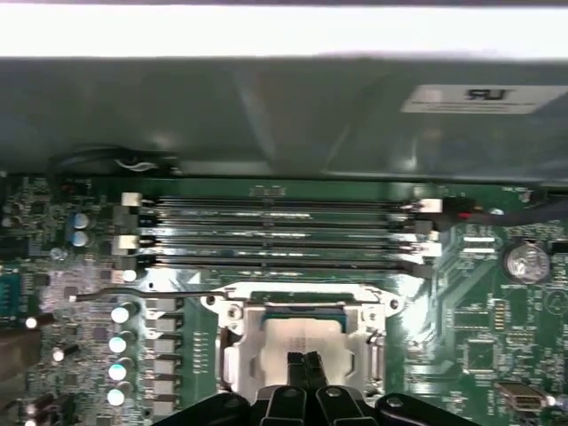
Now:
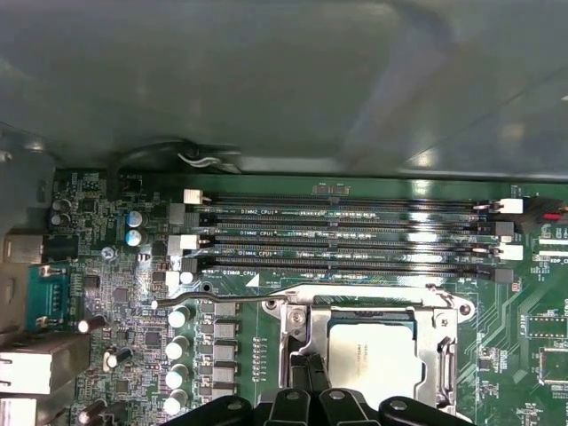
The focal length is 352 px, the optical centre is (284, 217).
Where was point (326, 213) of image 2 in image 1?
[261, 214]
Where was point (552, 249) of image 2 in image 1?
[476, 246]
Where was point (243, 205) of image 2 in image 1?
[183, 207]
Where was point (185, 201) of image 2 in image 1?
[123, 203]
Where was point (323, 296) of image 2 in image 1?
[259, 292]
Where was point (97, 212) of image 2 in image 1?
[47, 215]
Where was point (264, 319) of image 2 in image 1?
[204, 314]
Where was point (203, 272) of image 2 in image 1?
[147, 270]
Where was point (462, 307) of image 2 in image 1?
[391, 301]
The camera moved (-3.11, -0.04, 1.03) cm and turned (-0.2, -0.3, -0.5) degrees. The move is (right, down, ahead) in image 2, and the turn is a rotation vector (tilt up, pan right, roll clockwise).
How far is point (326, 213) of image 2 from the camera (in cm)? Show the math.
Match in image 1: (261, 214)
Lens distortion: small
Corrected for the turn = (261, 214) rotated by (0.2, 0.3, 0.5) degrees = (263, 213)
Disparity in x = 263 − 326 = -63 px
Pixels from centre = 263 − 284 = -21 px
Depth = (focal length × move right − pixels from centre × move ahead) / disparity = (352 × (-3.11) − (-21) × 1.03) / (-63) = (-1094.72 − (-21.63)) / (-63) = -1073.09 / (-63) = 17.0 cm
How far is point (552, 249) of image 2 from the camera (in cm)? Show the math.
Match in image 1: (476, 246)
Lens distortion: small
Corrected for the turn = (476, 246) rotated by (0.2, 0.3, 0.5) degrees = (478, 247)
Disparity in x = 478 − 552 = -74 px
Pixels from centre = 478 − 284 = 194 px
Depth = (focal length × move right − pixels from centre × move ahead) / disparity = (352 × (-3.11) − 194 × 1.03) / (-74) = (-1094.72 − 199.82) / (-74) = -1294.54 / (-74) = 17.5 cm
